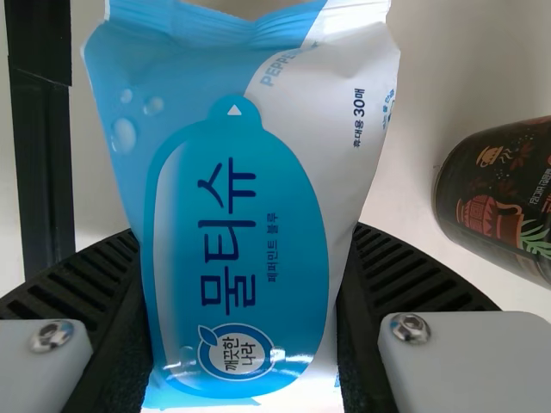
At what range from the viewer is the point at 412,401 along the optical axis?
5.0 cm

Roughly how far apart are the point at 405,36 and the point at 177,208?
13.0 cm

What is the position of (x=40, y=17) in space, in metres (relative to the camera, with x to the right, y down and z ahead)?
(-0.082, -0.066, 0.117)

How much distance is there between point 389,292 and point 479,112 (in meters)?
0.129

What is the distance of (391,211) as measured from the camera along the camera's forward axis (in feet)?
0.528

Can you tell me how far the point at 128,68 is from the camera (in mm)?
76

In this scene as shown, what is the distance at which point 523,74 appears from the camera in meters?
0.164

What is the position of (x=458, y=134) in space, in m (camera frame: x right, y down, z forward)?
(0.088, -0.034, 0.162)

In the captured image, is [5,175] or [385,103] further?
[5,175]

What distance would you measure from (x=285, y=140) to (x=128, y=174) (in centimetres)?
3.7

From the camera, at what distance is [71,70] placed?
0.400ft

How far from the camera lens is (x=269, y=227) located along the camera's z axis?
7.8cm

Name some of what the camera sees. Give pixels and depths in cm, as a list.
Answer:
- dark can (499,202): 12.2 cm
- wet wipes pack (237,199): 7.7 cm

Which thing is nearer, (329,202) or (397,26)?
(329,202)

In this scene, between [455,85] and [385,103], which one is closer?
[385,103]

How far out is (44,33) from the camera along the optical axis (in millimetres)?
118

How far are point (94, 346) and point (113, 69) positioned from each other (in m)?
0.059

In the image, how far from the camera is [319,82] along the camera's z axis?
0.076m
